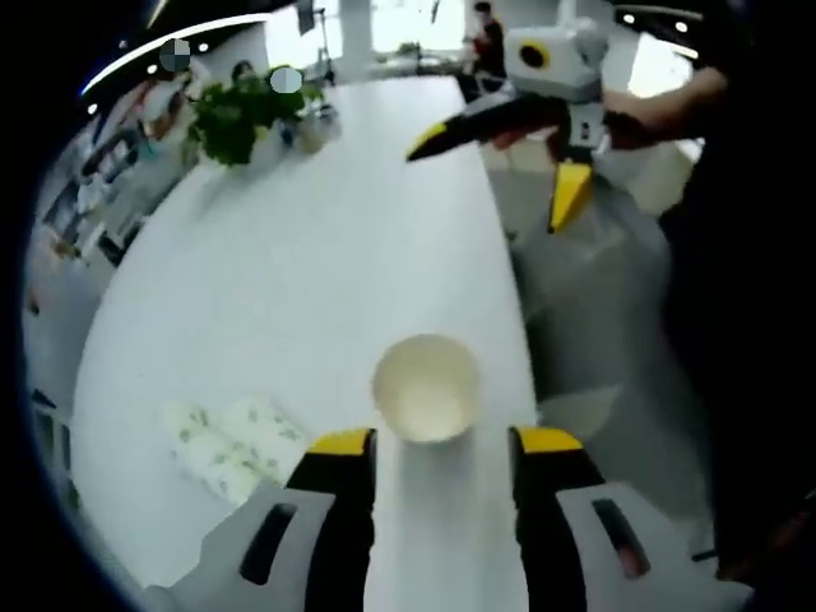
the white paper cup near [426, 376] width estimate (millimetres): 63
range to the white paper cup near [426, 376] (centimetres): 16.3
